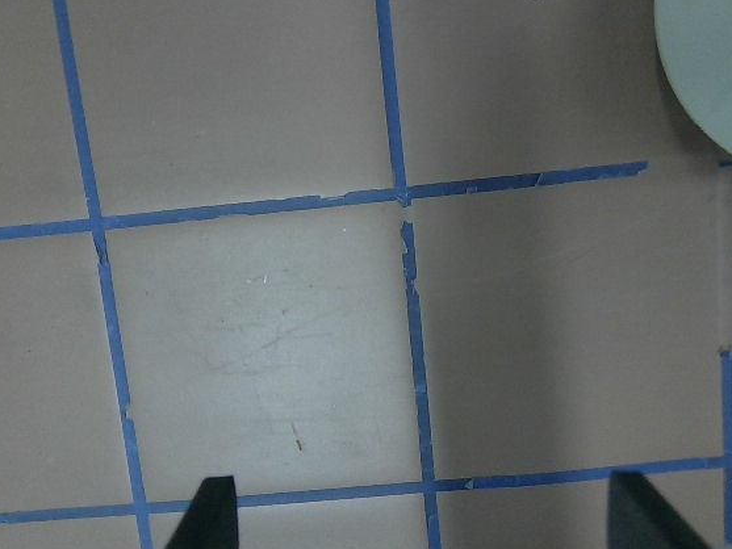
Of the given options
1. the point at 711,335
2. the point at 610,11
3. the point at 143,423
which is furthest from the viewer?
the point at 143,423

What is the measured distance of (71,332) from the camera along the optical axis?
0.50 m

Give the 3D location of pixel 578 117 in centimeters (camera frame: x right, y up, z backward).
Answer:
(15.9, 11.8, -45.2)

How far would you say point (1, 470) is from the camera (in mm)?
518

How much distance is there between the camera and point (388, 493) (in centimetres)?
50.5

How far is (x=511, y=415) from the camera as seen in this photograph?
490 millimetres

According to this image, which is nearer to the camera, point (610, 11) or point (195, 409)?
point (610, 11)

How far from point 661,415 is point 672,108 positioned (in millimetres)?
239

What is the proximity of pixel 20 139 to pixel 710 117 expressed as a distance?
50.9 centimetres

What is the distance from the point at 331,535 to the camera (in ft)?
1.68

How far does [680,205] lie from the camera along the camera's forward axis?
0.46 meters

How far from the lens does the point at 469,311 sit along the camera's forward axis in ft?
1.57

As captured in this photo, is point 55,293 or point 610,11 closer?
point 610,11

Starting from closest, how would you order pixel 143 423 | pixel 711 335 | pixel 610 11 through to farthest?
pixel 610 11 → pixel 711 335 → pixel 143 423

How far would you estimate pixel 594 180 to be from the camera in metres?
0.46

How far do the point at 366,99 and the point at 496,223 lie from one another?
13.7 centimetres

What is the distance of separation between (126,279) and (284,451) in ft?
0.62

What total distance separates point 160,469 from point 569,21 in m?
0.48

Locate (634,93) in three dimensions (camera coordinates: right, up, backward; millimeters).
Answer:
(199, 134, -447)

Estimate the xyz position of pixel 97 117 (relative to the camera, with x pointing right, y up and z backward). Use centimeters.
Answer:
(-20.6, 12.1, -46.8)

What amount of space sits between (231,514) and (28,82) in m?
0.45

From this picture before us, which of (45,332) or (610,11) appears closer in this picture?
(610,11)

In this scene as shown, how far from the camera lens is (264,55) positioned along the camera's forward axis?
455 mm
